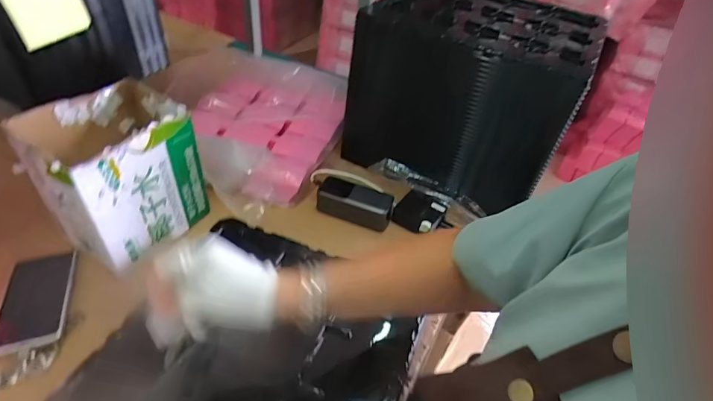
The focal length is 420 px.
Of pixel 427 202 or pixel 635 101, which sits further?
pixel 635 101

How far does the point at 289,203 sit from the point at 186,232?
0.577ft

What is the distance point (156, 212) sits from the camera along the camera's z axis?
2.062 ft

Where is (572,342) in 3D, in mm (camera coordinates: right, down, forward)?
(132, 87, 255)

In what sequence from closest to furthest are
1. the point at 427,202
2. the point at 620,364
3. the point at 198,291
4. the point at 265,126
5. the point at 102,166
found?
1. the point at 620,364
2. the point at 198,291
3. the point at 102,166
4. the point at 427,202
5. the point at 265,126

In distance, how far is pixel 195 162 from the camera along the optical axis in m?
0.66

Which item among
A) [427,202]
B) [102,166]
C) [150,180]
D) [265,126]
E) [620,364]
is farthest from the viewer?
[265,126]

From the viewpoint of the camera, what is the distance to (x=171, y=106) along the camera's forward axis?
0.62 metres

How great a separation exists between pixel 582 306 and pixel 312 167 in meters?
0.59

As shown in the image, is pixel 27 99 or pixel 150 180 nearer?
pixel 150 180

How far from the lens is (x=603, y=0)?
161.7 centimetres

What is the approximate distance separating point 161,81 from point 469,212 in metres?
0.76

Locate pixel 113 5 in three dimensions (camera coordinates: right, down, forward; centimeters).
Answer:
(-52.3, -42.0, 91.6)

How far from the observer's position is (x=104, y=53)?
936 mm

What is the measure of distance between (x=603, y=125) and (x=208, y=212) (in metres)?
2.02

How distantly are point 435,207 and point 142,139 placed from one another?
0.48 m

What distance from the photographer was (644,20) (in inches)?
74.47

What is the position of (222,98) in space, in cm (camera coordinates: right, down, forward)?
(-28.3, -21.5, 89.5)

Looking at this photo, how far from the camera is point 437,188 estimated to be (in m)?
0.78

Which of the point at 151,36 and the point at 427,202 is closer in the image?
the point at 427,202

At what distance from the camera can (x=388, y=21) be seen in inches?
26.66

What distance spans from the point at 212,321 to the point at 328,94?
653 mm

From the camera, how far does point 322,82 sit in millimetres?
939
